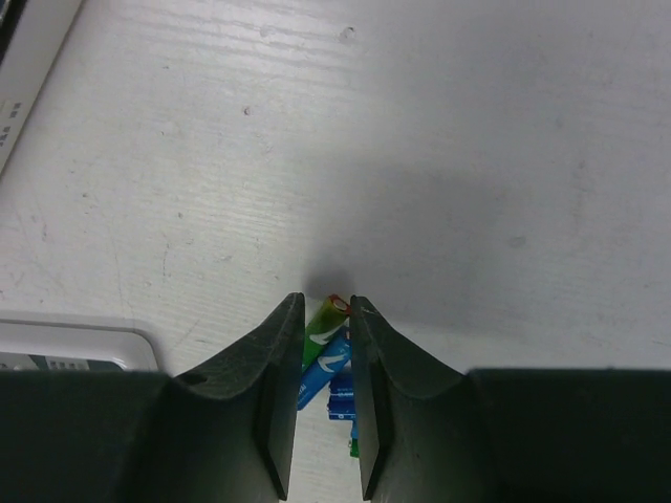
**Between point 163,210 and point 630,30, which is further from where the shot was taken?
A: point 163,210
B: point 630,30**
A: point 163,210

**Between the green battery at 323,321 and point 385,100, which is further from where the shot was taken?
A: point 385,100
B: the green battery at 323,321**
B: the green battery at 323,321

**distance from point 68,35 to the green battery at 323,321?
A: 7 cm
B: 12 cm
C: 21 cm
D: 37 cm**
B: 12 cm

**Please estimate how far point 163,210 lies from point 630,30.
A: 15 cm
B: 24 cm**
A: 15 cm

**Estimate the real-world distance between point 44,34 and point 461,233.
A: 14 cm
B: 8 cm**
A: 14 cm

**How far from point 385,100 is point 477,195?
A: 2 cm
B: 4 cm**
B: 4 cm

